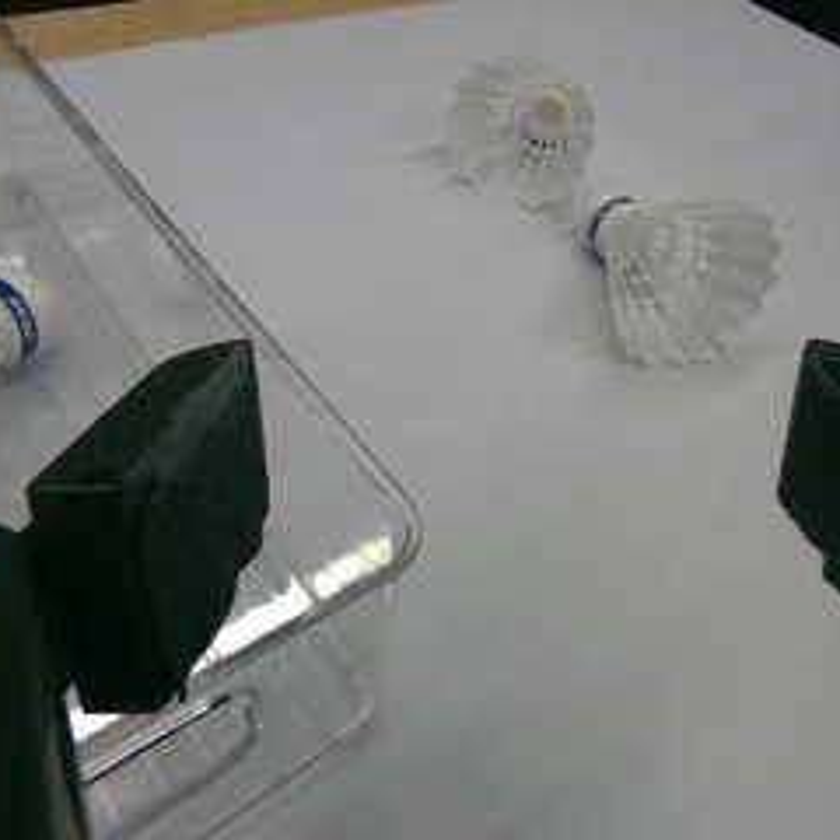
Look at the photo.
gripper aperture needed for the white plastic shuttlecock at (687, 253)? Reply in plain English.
2.3 inches or so.
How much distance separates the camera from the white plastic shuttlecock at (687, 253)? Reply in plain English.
I'd estimate 11.2 inches.
